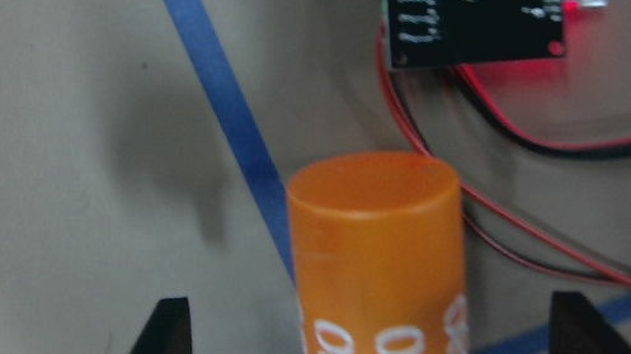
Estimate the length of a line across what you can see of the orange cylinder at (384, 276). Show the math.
True size ≈ 4.2 cm
Edge pixels: (297, 281), (463, 273)
Size in pixels = √((463 - 297)² + (281 - 273)²) = 166 px
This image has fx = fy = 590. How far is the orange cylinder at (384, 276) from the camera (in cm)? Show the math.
Depth = focal length · true size / size in pixels = 590 · 4.2 / 166 = 14.9 cm
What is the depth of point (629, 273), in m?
0.190
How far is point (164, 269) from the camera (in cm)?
18.3
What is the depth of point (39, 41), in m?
0.168
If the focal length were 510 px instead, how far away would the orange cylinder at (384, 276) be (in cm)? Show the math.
Depth = focal length · true size / size in pixels = 510 · 4.2 / 166 = 12.9 cm
